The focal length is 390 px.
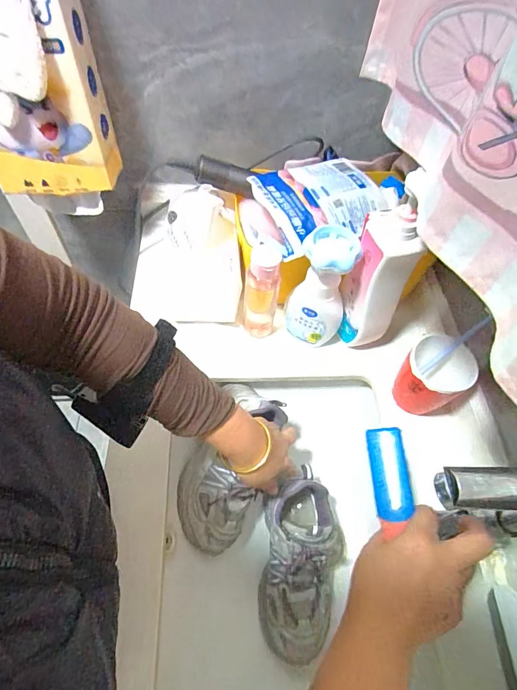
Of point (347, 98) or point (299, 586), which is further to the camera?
point (347, 98)

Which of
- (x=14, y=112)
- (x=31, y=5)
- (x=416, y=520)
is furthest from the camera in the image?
(x=14, y=112)

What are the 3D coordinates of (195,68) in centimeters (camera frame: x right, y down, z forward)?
(-8.7, -37.9, 53.0)

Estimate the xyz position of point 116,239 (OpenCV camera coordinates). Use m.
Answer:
(-0.284, -0.211, 0.771)

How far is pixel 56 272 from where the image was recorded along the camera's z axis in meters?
0.270

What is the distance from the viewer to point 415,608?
0.288 meters

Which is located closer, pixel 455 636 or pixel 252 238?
pixel 455 636

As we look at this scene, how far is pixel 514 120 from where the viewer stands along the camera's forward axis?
240 millimetres

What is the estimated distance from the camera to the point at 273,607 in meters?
0.481

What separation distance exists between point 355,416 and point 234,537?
26.1cm

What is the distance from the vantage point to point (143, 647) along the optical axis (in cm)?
38.9

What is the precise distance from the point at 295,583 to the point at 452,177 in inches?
18.97

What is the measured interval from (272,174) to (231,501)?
454 mm

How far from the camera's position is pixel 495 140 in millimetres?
254

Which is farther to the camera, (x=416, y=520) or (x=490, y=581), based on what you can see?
(x=490, y=581)

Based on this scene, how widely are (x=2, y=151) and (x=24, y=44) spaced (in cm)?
14.9

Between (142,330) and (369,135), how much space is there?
52.9 cm

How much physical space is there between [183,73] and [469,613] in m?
0.769

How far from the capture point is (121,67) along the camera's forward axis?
531 millimetres

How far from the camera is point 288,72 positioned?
1.808 ft

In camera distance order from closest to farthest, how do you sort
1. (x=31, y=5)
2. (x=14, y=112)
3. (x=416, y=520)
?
(x=416, y=520), (x=31, y=5), (x=14, y=112)

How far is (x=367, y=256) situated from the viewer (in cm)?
47.0

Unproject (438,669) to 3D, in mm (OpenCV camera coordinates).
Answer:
(199, 358, 426)
